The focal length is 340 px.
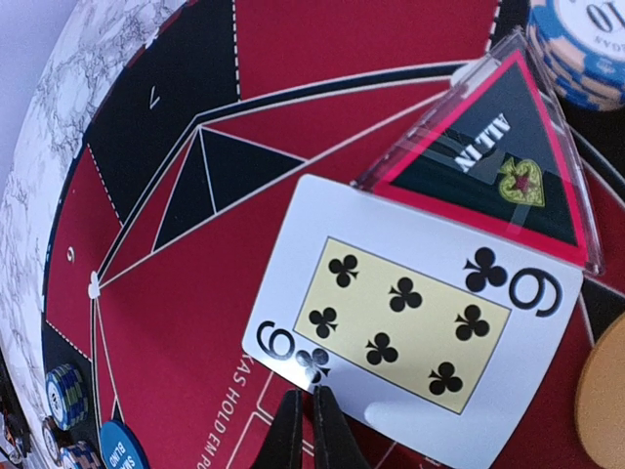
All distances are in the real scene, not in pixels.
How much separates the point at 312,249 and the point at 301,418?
4.9 cm

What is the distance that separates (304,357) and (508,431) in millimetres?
64

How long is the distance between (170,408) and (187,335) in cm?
3.8

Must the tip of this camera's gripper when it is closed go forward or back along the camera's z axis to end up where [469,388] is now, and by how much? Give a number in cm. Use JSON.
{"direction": "back", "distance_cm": 2.0}

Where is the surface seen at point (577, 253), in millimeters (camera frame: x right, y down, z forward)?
(67, 5, 64)

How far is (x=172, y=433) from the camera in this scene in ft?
0.409

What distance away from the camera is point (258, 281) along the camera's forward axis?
0.111 m

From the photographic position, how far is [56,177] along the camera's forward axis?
22.7cm

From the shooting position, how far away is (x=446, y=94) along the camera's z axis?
8.5 cm

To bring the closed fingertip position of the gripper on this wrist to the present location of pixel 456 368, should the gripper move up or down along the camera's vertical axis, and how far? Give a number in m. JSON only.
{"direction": "up", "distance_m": 0.017}

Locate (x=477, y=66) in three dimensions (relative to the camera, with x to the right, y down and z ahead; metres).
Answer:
(0.050, -0.048, 0.081)

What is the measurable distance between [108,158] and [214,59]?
90 mm

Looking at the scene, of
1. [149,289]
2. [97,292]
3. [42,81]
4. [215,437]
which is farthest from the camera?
[42,81]

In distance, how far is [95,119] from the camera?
0.194 metres

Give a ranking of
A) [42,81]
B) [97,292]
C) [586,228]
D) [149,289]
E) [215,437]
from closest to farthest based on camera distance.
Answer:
[586,228] → [215,437] → [149,289] → [97,292] → [42,81]

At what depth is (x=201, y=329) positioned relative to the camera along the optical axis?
0.396 ft

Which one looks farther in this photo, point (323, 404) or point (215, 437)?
point (215, 437)

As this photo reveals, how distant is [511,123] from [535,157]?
0.011m

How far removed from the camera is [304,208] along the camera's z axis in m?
0.106

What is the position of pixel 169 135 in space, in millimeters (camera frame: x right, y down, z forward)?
(-63, -45, 146)

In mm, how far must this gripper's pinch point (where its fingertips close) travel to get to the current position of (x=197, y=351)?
51

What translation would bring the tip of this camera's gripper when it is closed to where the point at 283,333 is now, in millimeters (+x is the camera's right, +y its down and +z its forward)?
(-8, -20, 10)

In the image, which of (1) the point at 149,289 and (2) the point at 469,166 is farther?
(1) the point at 149,289

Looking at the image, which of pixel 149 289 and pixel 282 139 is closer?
pixel 282 139

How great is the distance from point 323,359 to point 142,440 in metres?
0.118

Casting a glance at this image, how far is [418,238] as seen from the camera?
0.282 ft

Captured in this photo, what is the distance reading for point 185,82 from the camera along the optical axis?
5.76 inches
